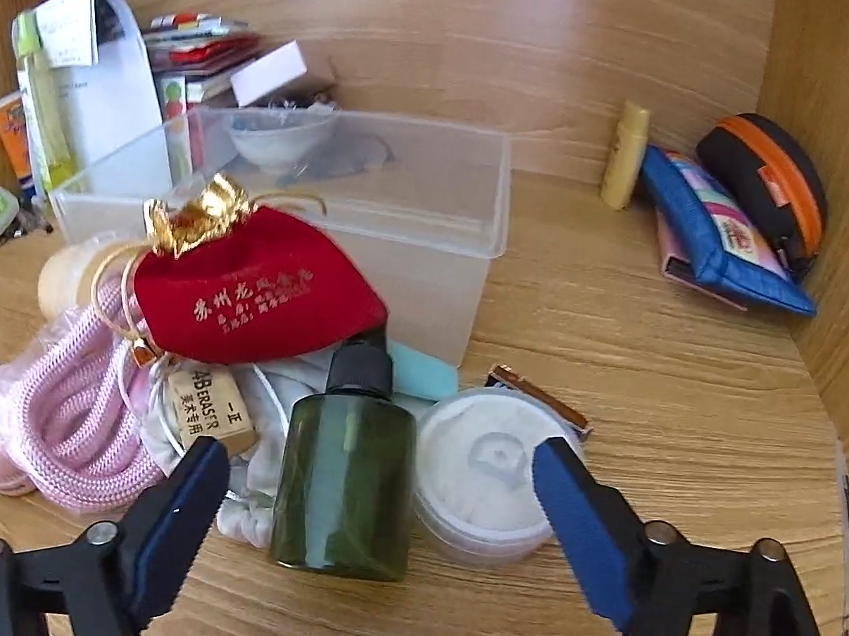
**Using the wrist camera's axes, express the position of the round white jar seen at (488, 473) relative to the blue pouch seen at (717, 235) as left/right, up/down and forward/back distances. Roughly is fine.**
left by 18cm / down by 11cm / back by 8cm

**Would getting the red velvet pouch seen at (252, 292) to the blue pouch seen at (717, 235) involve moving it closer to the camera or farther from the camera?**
farther

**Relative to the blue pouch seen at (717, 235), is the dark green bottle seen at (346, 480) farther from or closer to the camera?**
closer

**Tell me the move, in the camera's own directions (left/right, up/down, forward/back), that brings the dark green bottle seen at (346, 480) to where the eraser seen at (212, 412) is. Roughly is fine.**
left by 5cm / up by 1cm / forward by 2cm

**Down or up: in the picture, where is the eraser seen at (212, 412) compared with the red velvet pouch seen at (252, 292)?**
down

